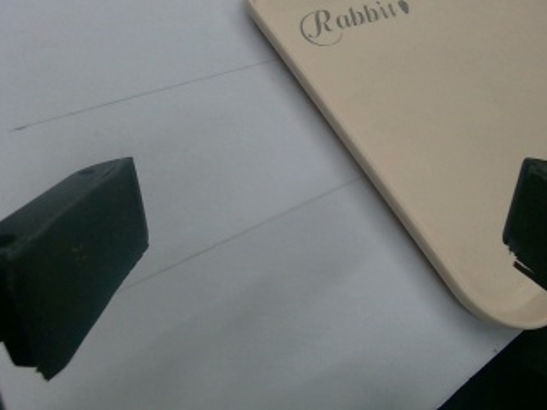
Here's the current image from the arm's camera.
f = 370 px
For this image, determine the depth of pixel <74, 113>.
[A] 19 cm
[B] 2 cm
[C] 5 cm
[D] 9 cm
[A]
Which one is deeper in the image, pixel <330, 210> or the beige tray at <467, 128>?
[A] pixel <330, 210>
[B] the beige tray at <467, 128>
[B]
Estimate how far the beige tray at <467, 128> lies from pixel <296, 125> in the physical scene.
[A] 11 cm
[B] 5 cm
[A]
how far is it pixel <223, 77> to pixel <74, 113>
[A] 14 cm
[B] 8 cm
[C] 5 cm
[D] 26 cm
[B]
Let me know the depth of pixel <31, 106>.
[A] 39 cm
[B] 19 cm
[B]
